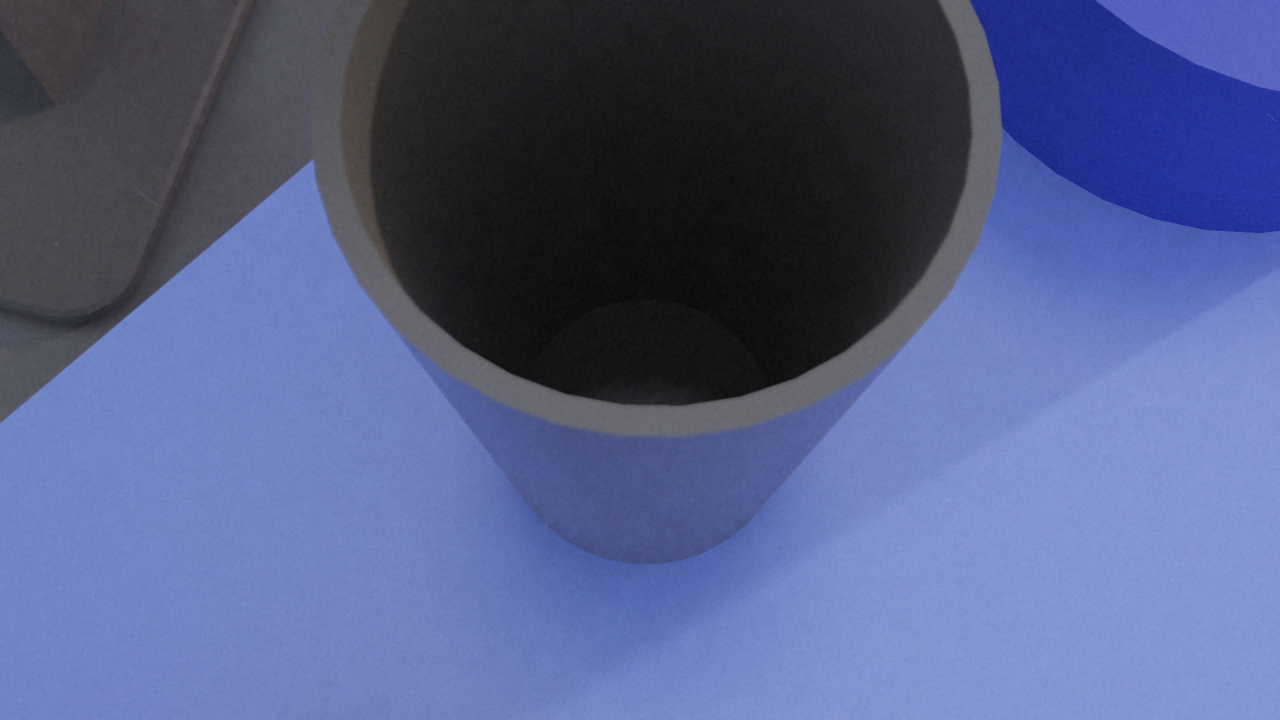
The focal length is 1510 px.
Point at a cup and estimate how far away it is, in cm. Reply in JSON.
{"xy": [654, 229], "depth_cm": 24.0}
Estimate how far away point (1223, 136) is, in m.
0.24
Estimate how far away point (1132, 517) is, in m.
0.26
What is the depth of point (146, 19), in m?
0.61
